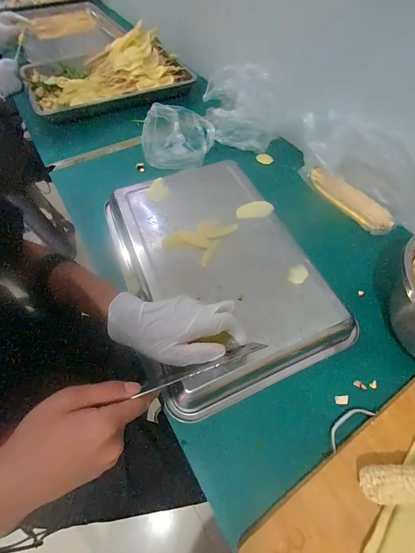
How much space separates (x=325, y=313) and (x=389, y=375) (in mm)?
135

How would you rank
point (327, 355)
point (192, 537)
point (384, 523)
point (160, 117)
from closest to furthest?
point (384, 523) < point (327, 355) < point (160, 117) < point (192, 537)

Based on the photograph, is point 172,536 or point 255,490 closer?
point 255,490

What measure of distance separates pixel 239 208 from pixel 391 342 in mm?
358

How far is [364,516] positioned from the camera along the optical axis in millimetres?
300

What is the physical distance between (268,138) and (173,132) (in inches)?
10.03

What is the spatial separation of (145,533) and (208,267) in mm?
1103

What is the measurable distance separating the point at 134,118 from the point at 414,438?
0.965m

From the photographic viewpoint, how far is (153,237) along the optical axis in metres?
0.475

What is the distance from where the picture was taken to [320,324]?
1.297 feet

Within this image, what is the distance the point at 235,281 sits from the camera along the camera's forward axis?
426 millimetres

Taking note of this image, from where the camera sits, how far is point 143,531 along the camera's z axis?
3.072 feet

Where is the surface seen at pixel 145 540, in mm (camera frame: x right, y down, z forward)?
(-226, 955, 917)

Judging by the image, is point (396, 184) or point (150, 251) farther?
point (396, 184)

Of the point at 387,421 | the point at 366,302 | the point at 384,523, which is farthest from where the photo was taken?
the point at 366,302

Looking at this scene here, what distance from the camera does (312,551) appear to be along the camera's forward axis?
0.285 meters

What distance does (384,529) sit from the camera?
0.292m

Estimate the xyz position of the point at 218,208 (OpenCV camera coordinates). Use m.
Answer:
(0.022, -0.140, 0.524)

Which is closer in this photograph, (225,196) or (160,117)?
(225,196)

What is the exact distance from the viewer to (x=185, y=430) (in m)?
0.361

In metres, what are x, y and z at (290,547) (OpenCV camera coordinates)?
(0.094, 0.306, 0.286)

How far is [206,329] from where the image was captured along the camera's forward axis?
0.323 metres

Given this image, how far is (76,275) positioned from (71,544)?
129.8cm
